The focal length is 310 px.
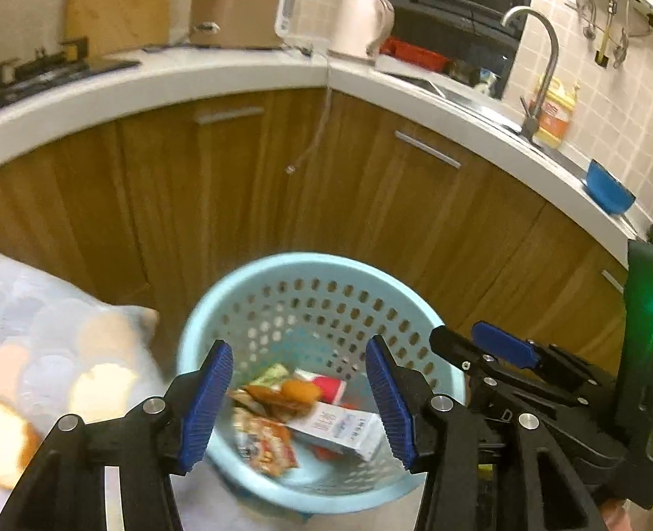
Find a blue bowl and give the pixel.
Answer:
(609, 188)

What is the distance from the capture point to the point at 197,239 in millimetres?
584

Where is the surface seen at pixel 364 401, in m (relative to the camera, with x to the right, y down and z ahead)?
(0.059, 0.200, 0.422)

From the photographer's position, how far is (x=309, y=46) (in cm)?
94.2

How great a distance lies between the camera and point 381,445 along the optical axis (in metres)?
0.329

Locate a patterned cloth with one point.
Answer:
[2, 328]

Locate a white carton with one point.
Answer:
(341, 431)

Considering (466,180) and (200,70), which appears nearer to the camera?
(200,70)

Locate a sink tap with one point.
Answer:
(553,53)

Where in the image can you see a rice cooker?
[242, 3]

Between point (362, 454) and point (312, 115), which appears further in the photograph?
point (312, 115)

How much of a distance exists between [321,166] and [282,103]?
0.207 metres

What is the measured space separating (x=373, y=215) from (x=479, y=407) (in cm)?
61.4

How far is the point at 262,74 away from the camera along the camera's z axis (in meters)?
0.452

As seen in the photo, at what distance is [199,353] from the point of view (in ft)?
0.795

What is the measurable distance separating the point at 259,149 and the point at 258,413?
0.486 metres

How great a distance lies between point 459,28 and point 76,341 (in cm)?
130.4

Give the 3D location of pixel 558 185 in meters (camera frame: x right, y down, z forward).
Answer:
(0.407, -0.138, 0.410)

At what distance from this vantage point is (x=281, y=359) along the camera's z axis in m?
0.440

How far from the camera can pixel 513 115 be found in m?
0.811

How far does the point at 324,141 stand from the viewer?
0.680 meters

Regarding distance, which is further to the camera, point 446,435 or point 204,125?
point 204,125

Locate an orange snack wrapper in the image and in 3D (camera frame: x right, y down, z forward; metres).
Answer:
(269, 443), at (-0.068, 0.226, 0.338)
